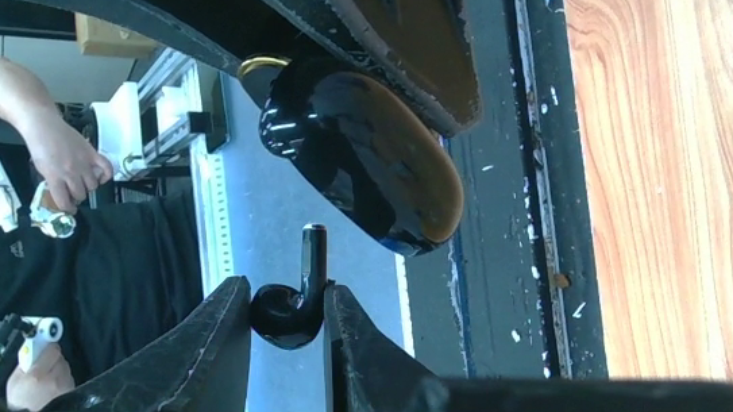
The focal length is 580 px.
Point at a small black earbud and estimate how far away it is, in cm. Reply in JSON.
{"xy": [285, 314], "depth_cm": 13.8}
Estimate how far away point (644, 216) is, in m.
0.28
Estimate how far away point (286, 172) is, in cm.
59.8
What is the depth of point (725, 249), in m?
0.25
